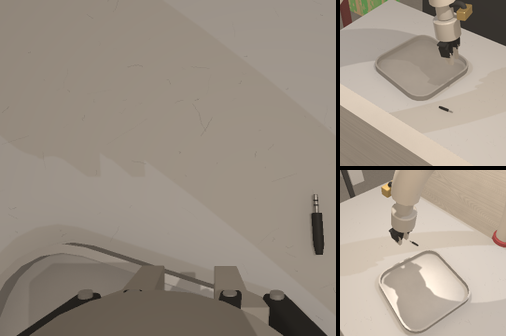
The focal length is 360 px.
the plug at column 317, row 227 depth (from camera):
248 mm.
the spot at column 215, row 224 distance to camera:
264 mm.
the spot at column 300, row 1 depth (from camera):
285 mm.
